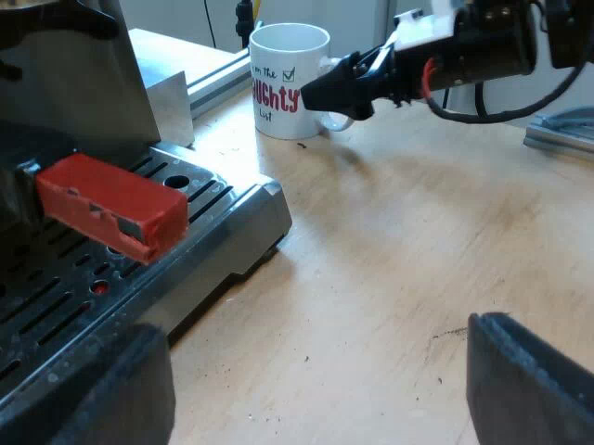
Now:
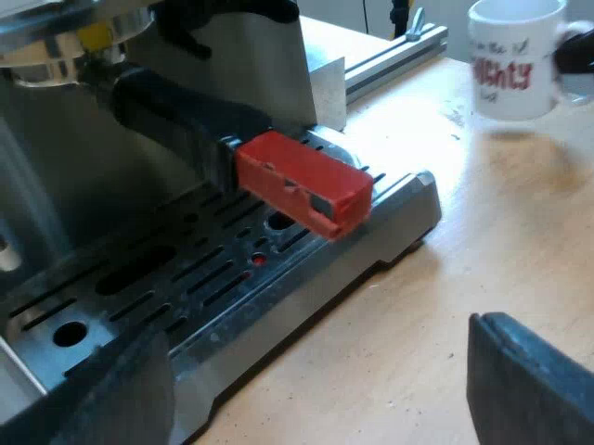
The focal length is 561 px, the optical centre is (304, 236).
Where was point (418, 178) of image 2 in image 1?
[264, 188]
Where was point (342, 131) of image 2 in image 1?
[190, 146]
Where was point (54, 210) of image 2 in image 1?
out of view
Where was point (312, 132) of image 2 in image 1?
[155, 148]
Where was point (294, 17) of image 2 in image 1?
[115, 32]
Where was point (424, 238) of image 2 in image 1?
[277, 246]
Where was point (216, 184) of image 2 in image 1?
[19, 214]
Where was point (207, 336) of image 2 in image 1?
[44, 377]
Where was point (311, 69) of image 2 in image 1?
[148, 85]
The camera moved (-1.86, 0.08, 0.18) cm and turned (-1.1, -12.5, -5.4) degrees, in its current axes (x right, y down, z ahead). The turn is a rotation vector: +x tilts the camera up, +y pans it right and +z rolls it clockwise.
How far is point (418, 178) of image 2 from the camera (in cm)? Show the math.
In image 1: (264, 188)
Lens distortion: small
Corrected for the turn = (264, 188) rotated by (1.1, 12.5, 5.4) degrees = (392, 179)
Shift in x = 392 − 418 = -26 px
Pixels from centre = 392 − 304 = 88 px
Depth = (focal length × move right − pixels from centre × move ahead) ÷ shift = (561 × (-1.86) − 88 × 0.18) ÷ (-26) = (-1043.46 − 15.84) ÷ (-26) = -1059.3 ÷ (-26) = 40.7 cm
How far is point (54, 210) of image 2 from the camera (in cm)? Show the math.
In image 1: out of view, so can't triangulate
Depth by eye ≈ 33.7 cm
